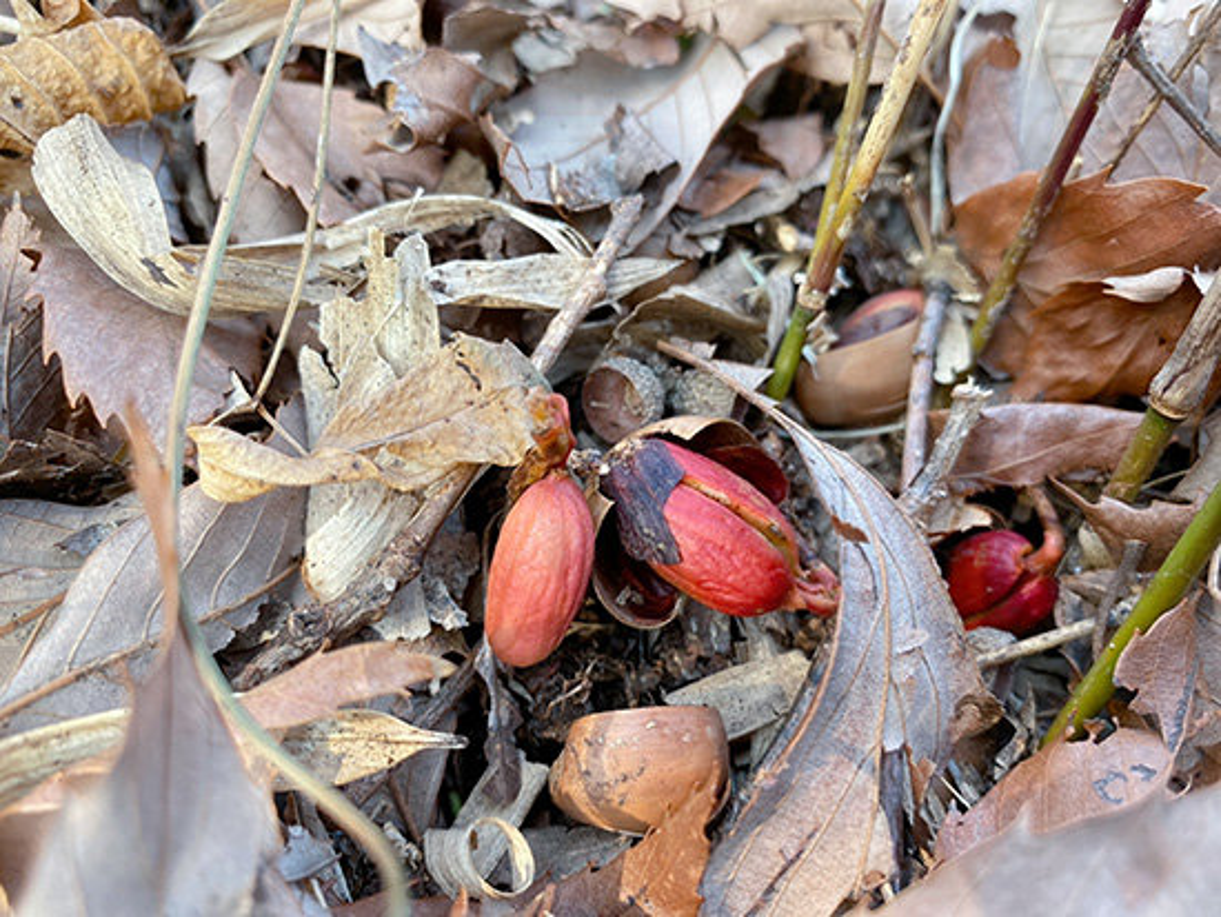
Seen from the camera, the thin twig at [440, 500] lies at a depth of 0.152 metres.
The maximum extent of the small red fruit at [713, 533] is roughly 0.025 metres.
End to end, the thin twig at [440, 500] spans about 0.057 metres.
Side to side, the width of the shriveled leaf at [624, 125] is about 0.020 metres.
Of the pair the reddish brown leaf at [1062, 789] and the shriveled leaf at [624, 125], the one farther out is the shriveled leaf.
